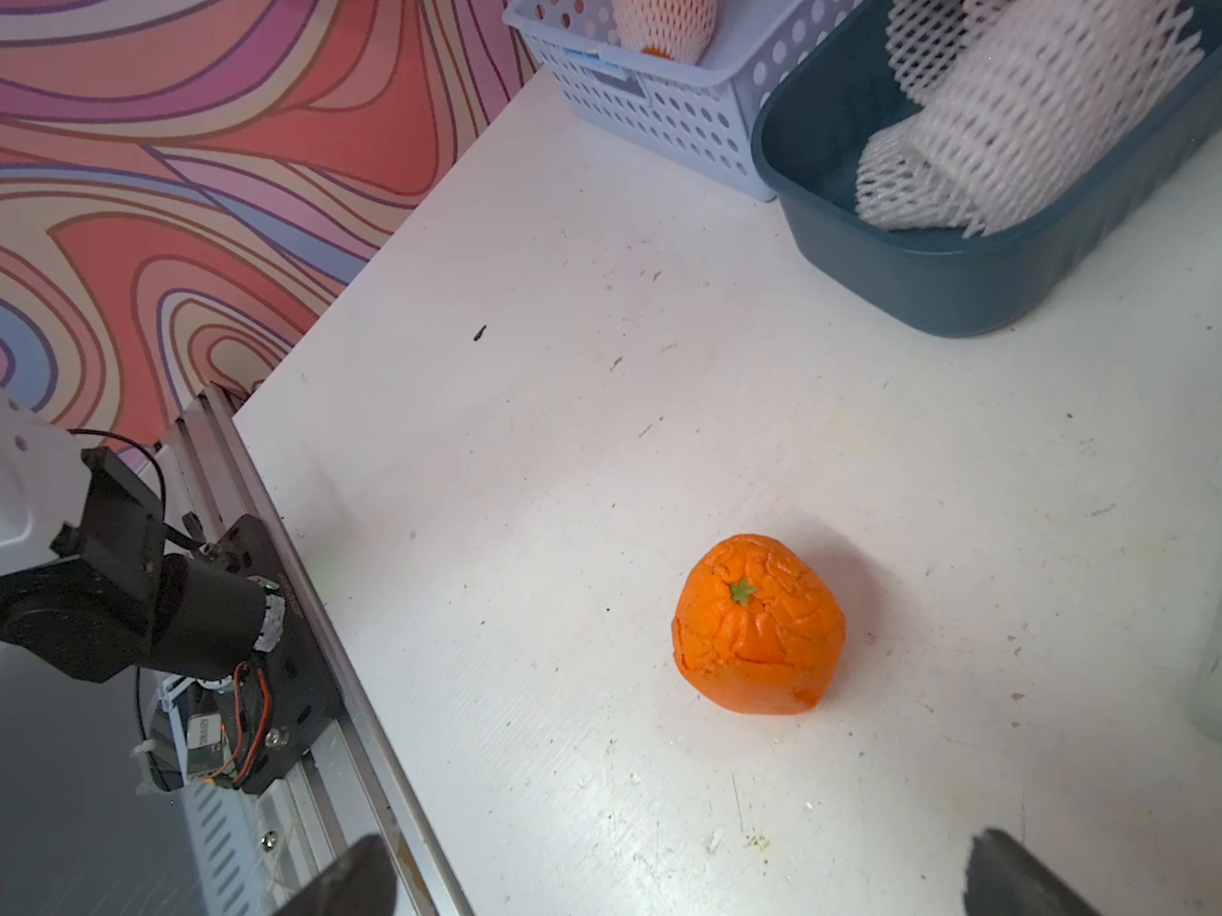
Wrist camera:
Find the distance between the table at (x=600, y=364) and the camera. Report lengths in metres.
0.374 metres, roughly.
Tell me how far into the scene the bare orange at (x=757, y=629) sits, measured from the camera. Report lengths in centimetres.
Somewhere near 20.6 centimetres.
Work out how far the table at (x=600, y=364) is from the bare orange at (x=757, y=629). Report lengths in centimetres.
Roughly 22.6 centimetres.
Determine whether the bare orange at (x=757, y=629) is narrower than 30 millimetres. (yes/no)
No
